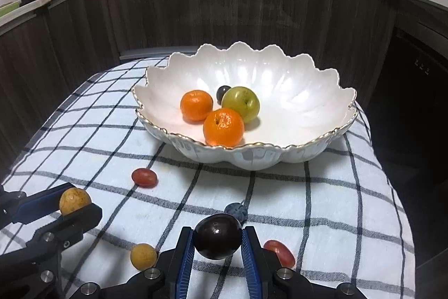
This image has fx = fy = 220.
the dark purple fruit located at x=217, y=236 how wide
2.6 cm
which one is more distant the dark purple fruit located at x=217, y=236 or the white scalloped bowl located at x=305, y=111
the white scalloped bowl
